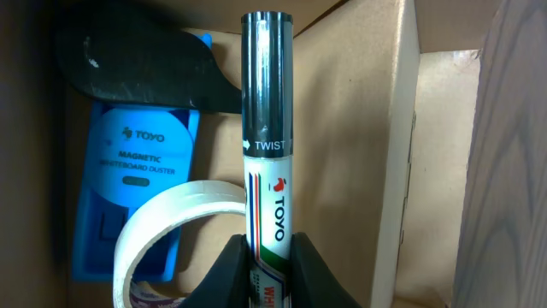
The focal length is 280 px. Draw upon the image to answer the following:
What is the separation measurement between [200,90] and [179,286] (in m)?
0.129

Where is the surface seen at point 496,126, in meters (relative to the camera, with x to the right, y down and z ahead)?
(0.205, -0.024, 0.250)

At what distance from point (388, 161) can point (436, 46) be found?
13.8cm

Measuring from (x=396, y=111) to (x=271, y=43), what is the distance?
0.065m

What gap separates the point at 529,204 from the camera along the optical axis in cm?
27.4

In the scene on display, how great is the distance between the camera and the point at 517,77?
250 millimetres

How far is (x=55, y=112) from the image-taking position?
0.474ft

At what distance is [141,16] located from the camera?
12.8 cm

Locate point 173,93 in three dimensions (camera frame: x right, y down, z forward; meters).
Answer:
(-0.047, -0.029, 0.135)

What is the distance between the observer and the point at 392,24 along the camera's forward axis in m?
0.100

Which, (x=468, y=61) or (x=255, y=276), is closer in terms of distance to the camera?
(x=255, y=276)

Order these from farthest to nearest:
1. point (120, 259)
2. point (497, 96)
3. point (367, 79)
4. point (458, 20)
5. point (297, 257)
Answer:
point (497, 96), point (458, 20), point (120, 259), point (367, 79), point (297, 257)

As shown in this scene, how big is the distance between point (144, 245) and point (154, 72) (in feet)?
0.264

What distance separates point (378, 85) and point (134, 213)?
0.435ft

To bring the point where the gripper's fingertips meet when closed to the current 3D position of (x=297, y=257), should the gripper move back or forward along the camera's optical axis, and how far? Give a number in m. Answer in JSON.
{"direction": "back", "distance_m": 0.022}

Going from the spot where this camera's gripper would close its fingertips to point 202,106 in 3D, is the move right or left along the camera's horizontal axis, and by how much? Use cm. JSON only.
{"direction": "left", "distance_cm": 3.5}

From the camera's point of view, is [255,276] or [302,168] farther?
[302,168]

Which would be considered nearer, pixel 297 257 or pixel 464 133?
pixel 297 257

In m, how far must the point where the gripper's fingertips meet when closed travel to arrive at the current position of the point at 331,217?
0.051

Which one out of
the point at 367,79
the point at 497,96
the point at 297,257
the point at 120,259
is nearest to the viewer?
the point at 297,257

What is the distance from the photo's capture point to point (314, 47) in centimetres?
14.6

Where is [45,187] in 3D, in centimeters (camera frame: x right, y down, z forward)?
(-11.6, 1.8, 14.1)

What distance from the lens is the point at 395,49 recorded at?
0.329 ft

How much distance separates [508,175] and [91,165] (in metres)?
0.340

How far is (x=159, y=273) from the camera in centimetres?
16.2

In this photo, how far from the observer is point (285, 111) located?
0.074m

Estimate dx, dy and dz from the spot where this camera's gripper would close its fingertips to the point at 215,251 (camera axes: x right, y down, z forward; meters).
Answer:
(-0.037, 0.031, 0.092)
